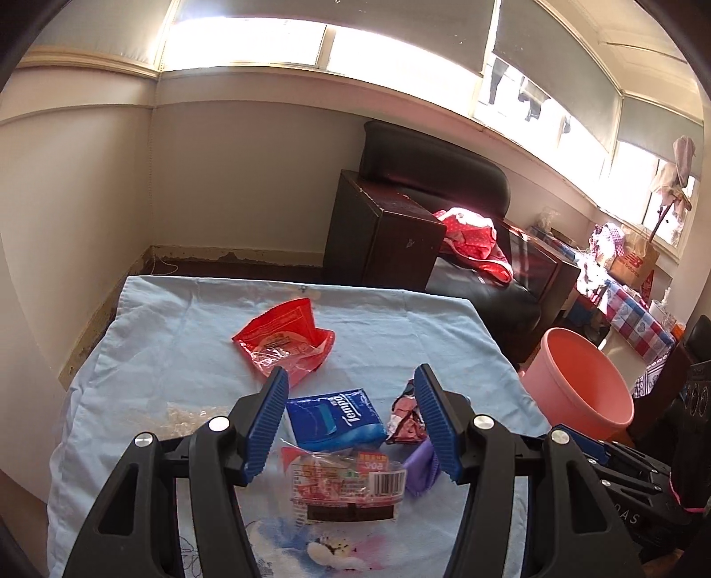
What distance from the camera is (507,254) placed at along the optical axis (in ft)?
3.563

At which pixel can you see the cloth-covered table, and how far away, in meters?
(177,347), 0.246 meters

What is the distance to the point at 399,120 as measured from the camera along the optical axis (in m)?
1.051

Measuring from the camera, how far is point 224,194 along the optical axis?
1.121 m

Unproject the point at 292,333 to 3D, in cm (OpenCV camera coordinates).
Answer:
(-6.4, 3.3, 28.4)

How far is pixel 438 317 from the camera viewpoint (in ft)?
1.314

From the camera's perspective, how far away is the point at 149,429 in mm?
164

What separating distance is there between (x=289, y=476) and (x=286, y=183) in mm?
1248

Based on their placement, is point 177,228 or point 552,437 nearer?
point 552,437

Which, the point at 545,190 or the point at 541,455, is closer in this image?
the point at 541,455

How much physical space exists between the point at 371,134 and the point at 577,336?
104.2 centimetres

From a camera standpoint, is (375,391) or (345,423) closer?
(345,423)

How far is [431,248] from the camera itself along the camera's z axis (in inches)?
26.59

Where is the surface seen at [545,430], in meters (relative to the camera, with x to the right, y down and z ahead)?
(0.225, 0.150, 0.235)

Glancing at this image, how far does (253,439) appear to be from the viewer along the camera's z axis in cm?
7.3

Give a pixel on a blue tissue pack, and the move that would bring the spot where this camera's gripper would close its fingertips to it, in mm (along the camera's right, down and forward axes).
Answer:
(334, 417), offset (-15, 55, 70)

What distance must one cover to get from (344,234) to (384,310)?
64.2 cm

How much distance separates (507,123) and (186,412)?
1892 mm

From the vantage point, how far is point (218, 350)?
10.27 inches
